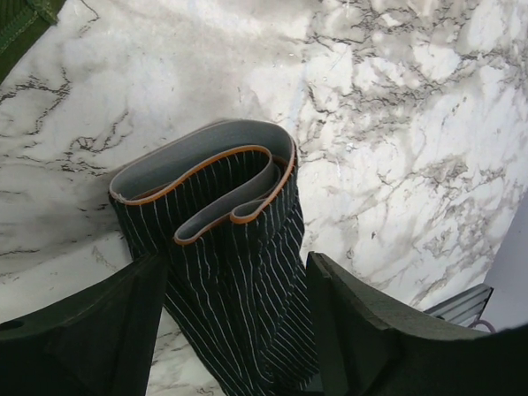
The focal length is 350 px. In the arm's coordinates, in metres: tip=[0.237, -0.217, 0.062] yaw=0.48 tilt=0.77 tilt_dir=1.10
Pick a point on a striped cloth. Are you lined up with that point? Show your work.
Striped cloth: pixel (208, 202)
Going straight down, the gripper lands at: (214, 244)
Error right in the picture ≈ 0.007 m
Error up in the picture ≈ 0.015 m
Picture right, in the arm's axes = (cos(yaw), sin(yaw)) = (cos(0.48), sin(0.48)) = (0.887, 0.462)
Picture up, in the arm's axes = (-sin(yaw), cos(yaw)) = (-0.462, 0.887)
Move = error right × picture right + error up × picture up = 0.007 × (0.887, 0.462) + 0.015 × (-0.462, 0.887) = (-0.001, 0.017) m
Goal = tip + move = (0.237, -0.217) + (-0.001, 0.017) = (0.236, -0.200) m
Distance to move = √((-0.001)² + 0.017²) = 0.017 m
Lined up (within 0.02 m)? 0.017 < 0.02, so yes
